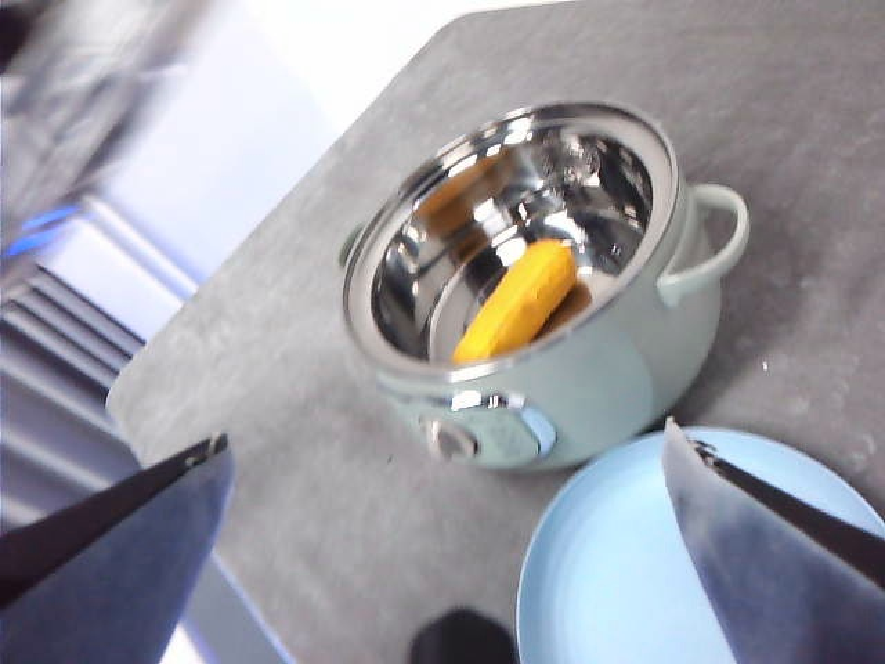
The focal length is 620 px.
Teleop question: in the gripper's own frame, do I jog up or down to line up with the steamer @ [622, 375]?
Move down.
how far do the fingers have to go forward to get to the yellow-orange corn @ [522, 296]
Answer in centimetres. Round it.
Estimated 29cm.
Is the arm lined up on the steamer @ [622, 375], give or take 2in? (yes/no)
no
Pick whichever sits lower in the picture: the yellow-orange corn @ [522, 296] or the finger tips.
In the picture, the finger tips appear lower than the yellow-orange corn @ [522, 296].
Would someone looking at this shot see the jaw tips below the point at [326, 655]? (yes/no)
No.
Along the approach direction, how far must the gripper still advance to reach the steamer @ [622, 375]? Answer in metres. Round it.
That'd be 0.21m.
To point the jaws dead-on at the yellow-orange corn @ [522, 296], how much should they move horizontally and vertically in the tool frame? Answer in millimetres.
Shift 47mm right and 60mm down.
